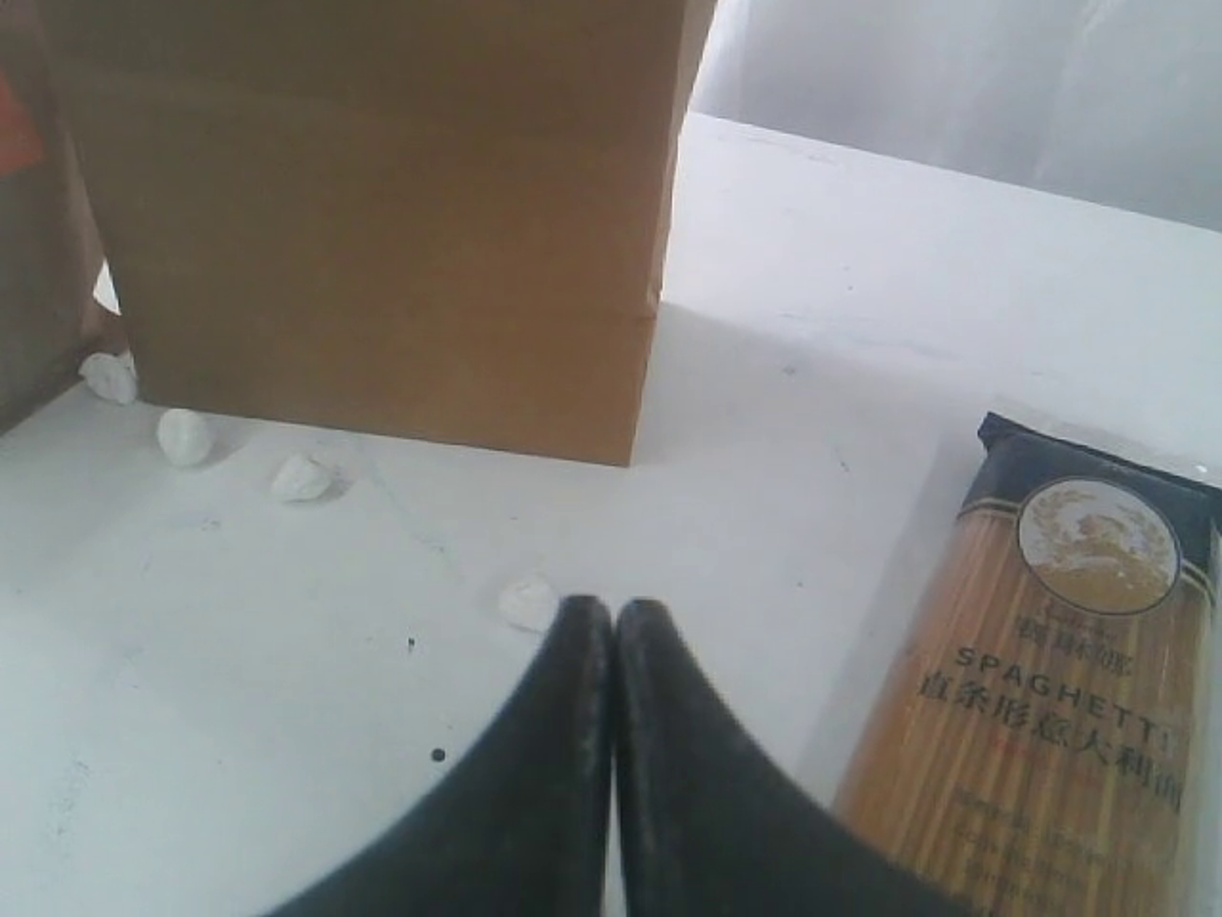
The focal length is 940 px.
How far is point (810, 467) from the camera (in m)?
0.401
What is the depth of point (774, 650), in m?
0.323
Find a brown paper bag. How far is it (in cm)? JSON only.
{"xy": [384, 218], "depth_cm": 32.7}
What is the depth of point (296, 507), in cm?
36.1
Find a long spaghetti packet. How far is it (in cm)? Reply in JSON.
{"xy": [1024, 768], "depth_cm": 26.0}
